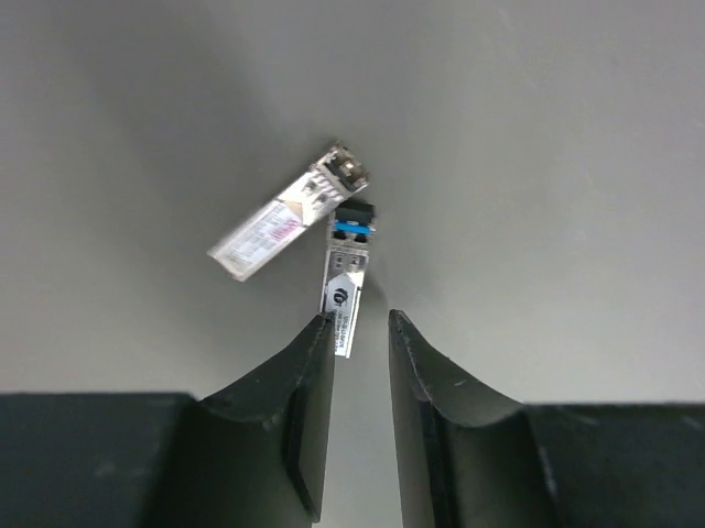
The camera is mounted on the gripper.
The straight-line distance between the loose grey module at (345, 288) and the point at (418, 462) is 9.2cm.
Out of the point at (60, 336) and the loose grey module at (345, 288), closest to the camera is the loose grey module at (345, 288).
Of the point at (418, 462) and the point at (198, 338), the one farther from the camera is the point at (198, 338).
